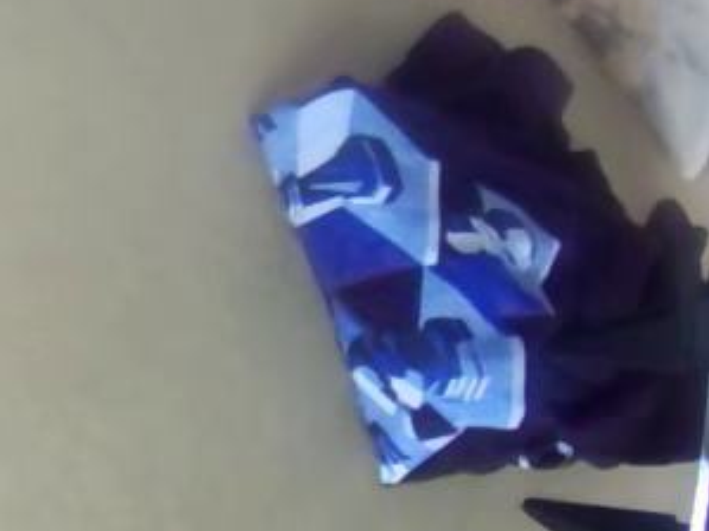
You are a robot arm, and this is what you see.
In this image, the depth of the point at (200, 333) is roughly 32.7 centimeters.
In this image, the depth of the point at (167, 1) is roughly 37.8 centimeters.
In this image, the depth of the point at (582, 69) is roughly 61.2 centimeters.
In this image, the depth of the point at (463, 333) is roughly 31.3 centimeters.
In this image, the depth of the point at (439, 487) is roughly 38.1 centimeters.
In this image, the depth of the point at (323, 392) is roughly 35.7 centimeters.
